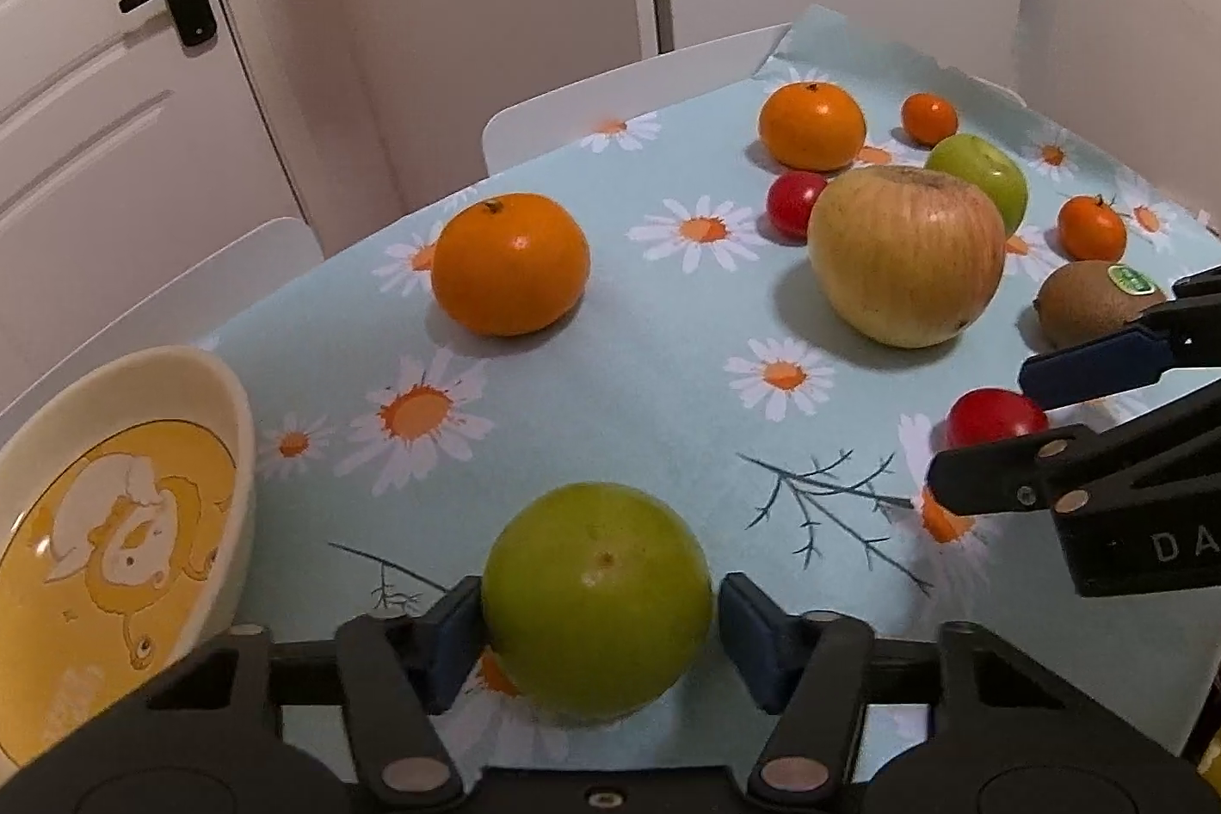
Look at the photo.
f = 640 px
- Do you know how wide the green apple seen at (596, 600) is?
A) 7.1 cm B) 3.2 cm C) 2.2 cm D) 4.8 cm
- D
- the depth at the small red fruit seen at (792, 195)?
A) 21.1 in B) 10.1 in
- B
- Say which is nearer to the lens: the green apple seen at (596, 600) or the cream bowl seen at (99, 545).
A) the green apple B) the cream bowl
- A
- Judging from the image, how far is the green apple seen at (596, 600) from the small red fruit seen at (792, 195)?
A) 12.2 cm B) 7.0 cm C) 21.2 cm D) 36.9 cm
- C
